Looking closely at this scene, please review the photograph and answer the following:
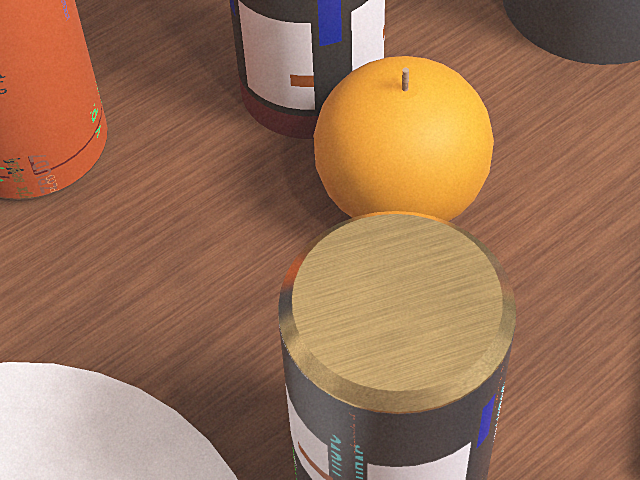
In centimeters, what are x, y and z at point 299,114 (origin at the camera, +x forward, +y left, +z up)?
(51.9, 0.9, 5.3)

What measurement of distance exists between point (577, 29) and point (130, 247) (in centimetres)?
21.6

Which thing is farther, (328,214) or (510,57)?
(510,57)

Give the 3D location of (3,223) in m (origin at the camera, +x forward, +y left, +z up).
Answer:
(0.510, 0.132, 0.007)

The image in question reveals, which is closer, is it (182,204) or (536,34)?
(182,204)

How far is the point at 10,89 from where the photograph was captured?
0.459 metres

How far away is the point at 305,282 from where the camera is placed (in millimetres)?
341

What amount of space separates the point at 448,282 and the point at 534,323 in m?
0.143

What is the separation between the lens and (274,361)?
18.40 inches

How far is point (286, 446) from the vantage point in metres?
0.446

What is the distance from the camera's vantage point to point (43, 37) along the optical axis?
1.482 feet

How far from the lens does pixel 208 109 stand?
54.3cm

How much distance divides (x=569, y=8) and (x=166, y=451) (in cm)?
25.8

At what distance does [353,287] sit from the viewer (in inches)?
13.38

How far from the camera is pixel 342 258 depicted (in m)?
0.346

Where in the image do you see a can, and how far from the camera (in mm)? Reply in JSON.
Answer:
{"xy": [395, 350], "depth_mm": 328}

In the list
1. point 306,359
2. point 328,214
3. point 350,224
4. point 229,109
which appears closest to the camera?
point 306,359

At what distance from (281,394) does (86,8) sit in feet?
0.755
